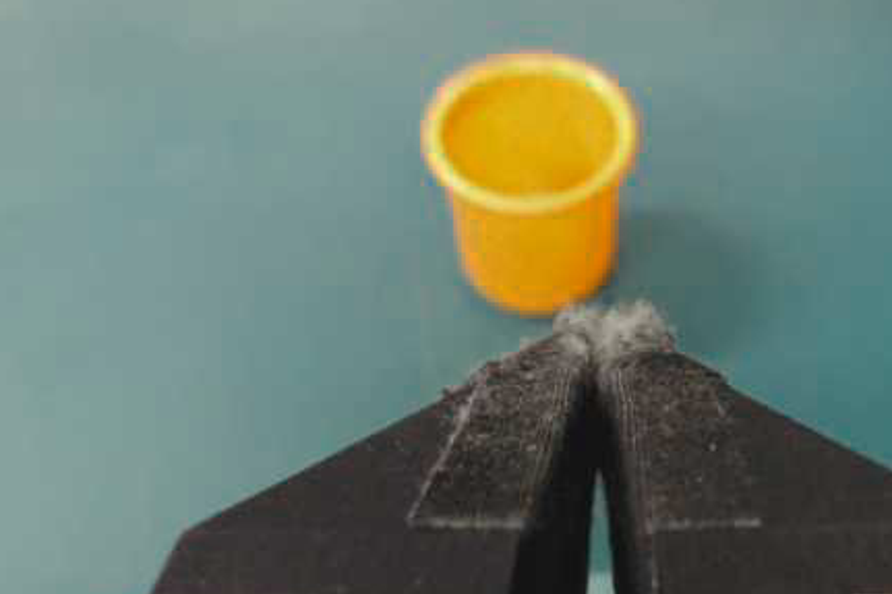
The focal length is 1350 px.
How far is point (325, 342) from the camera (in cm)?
40.3
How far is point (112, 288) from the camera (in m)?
0.412
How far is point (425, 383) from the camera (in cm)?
39.5
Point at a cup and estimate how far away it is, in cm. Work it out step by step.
Location: (532, 170)
Opposite edges: (501, 54), (587, 296)
Size in the image = sqrt((587 - 501)**2 + (296 - 54)**2) = 257 px
Physical size ~ 7.6 cm
Depth = focal length * physical size / size in the image = 1350 * 7.6 / 257 = 39.9 cm
